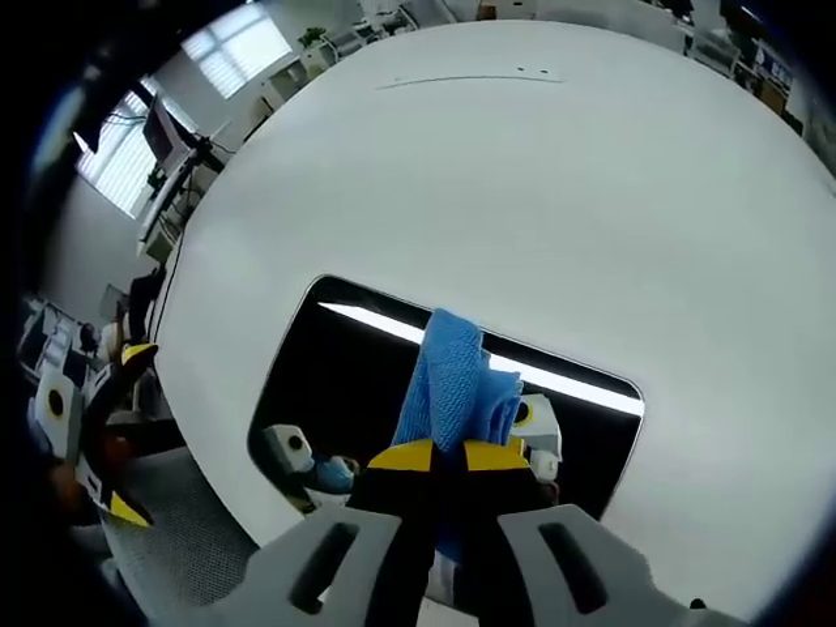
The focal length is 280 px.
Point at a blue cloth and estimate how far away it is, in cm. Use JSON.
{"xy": [457, 401], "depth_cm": 9.8}
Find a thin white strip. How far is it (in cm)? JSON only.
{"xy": [546, 379], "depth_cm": 12.7}
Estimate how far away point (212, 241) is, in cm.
31.9
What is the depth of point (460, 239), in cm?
17.8
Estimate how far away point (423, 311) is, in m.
0.161
